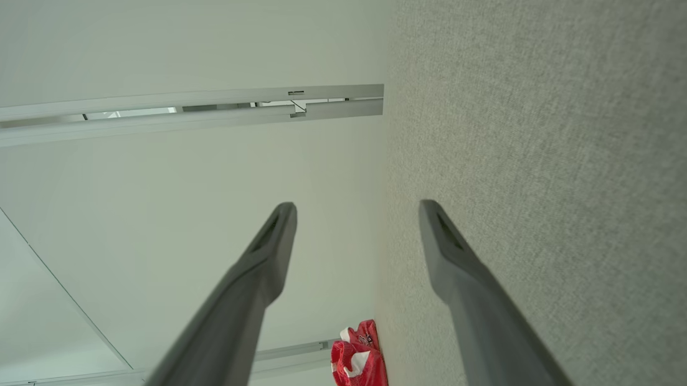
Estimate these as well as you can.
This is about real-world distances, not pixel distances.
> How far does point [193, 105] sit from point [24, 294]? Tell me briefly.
Straight line: 32.1 inches.
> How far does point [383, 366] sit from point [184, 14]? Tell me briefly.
Straight line: 30.4 inches.
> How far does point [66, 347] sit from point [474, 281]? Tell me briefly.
Straight line: 58.5 inches.
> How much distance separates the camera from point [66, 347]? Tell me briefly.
I'd estimate 41.3 inches.
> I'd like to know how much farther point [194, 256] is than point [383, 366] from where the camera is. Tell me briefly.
Around 14.2 inches deeper.
